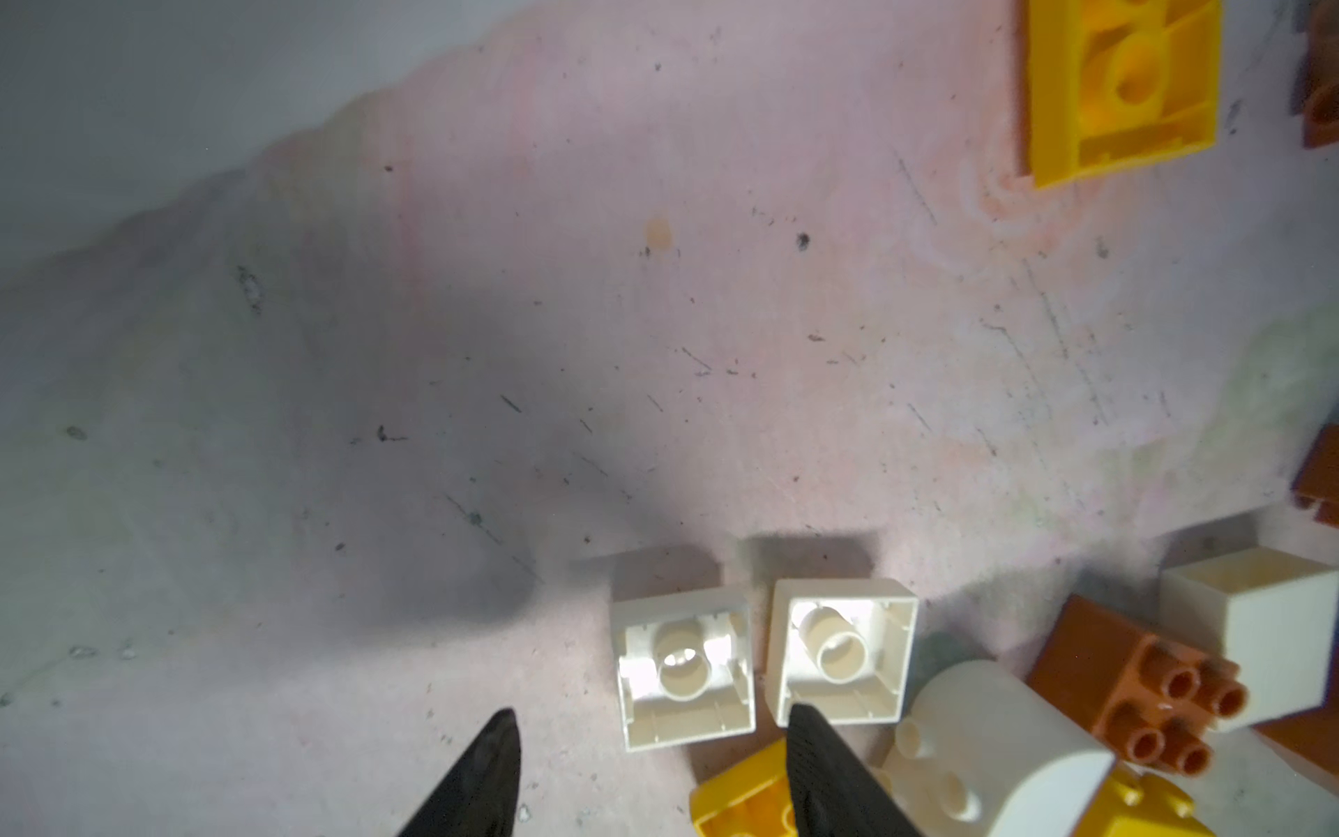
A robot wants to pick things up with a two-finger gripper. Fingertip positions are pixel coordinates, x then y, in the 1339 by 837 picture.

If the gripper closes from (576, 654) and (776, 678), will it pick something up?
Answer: No

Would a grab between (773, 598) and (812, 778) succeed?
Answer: No

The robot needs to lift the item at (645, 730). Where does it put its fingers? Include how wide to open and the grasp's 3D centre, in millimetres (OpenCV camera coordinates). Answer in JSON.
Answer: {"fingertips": [[623, 760], [743, 556]], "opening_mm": 60, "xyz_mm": [7, 48, 119]}

